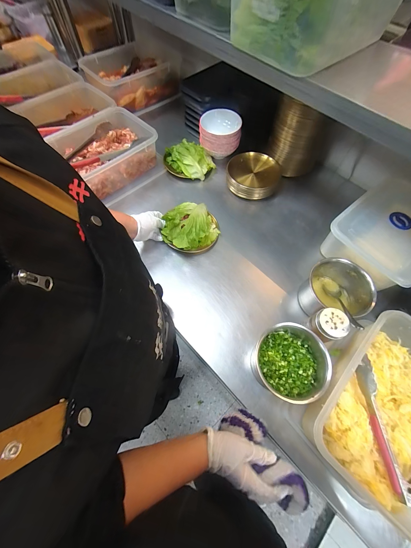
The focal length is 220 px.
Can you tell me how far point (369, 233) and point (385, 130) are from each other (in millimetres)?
224

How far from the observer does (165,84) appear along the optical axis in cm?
88.7

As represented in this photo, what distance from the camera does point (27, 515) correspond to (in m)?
0.132

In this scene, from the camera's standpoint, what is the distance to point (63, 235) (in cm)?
20.0

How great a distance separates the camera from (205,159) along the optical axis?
29.06 inches

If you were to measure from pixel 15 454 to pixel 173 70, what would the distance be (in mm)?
1198

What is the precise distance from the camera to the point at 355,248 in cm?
51.1

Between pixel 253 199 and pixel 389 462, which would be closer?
pixel 389 462

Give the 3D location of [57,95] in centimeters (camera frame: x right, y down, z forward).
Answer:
(-54.8, -66.1, 81.2)

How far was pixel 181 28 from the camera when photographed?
0.547 meters

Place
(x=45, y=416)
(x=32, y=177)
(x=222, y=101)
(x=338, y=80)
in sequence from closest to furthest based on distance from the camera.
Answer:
(x=45, y=416) → (x=32, y=177) → (x=338, y=80) → (x=222, y=101)

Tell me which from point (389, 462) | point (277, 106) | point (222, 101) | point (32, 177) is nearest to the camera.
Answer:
point (32, 177)

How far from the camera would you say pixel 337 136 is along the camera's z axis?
25.05 inches

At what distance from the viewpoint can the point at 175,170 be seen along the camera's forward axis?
2.393 ft

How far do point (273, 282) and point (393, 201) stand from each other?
1.187ft

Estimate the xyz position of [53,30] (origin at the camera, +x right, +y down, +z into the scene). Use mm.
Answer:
(-742, -1187, 1069)

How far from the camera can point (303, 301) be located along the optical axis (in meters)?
0.548

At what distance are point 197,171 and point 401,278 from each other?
0.612 m

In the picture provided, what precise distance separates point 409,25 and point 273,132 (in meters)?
0.331

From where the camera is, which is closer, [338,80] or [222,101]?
[338,80]

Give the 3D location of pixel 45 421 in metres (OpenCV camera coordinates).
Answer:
(-0.111, 0.102, 0.152)

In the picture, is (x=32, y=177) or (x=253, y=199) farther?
(x=253, y=199)

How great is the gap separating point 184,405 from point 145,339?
3.513 ft
